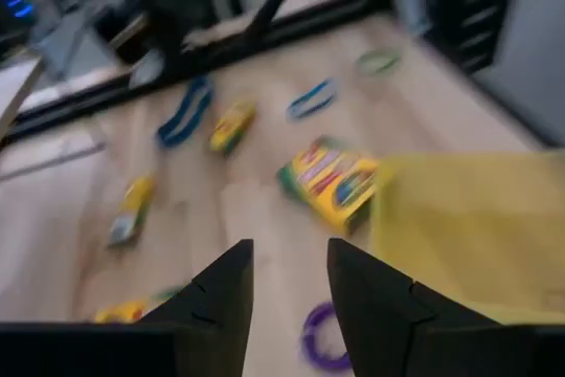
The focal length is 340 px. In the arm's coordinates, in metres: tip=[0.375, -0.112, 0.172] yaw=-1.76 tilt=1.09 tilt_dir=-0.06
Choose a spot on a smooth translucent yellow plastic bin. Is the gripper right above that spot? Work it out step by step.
Smooth translucent yellow plastic bin: pixel (482, 218)
Spot straight below the gripper: below the picture
Offset right in the picture ≈ 0.144 m
Offset up in the picture ≈ 0.121 m
Picture right, in the arm's axes = (cos(yaw), sin(yaw)) = (cos(-1.76), sin(-1.76)) = (-0.188, -0.982)
Picture up, in the arm's axes = (-sin(yaw), cos(yaw)) = (0.982, -0.188)
Move = offset right × picture right + offset up × picture up = 0.144 × (-0.188, -0.982) + 0.121 × (0.982, -0.188) = (0.092, -0.164) m
Target = tip + move = (0.375, -0.112) + (0.092, -0.164) = (0.467, -0.276) m
Distance to move = √(0.092² + (-0.164)²) = 0.188 m
Lined up (within 0.02 m)? 0.188 ≥ 0.02, so no
